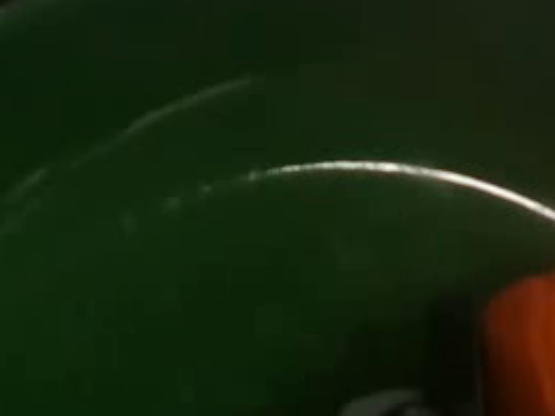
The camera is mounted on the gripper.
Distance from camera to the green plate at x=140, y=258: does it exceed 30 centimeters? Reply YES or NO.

NO.

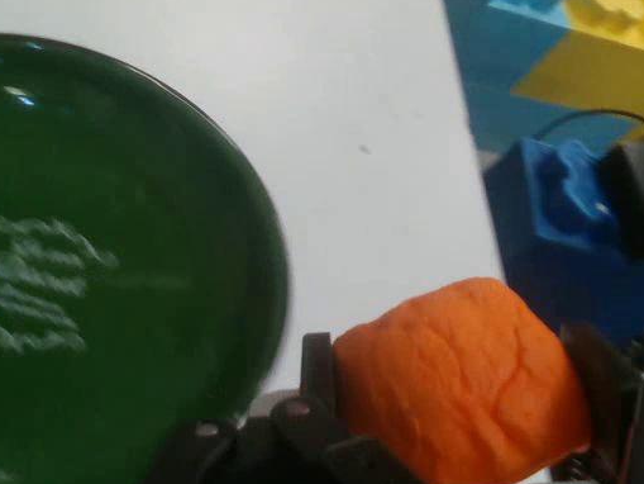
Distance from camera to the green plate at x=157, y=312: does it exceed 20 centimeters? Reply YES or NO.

YES.

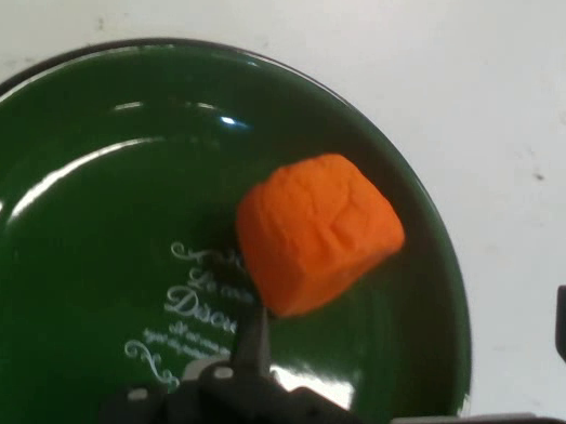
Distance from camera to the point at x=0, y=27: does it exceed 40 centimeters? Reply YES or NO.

NO.

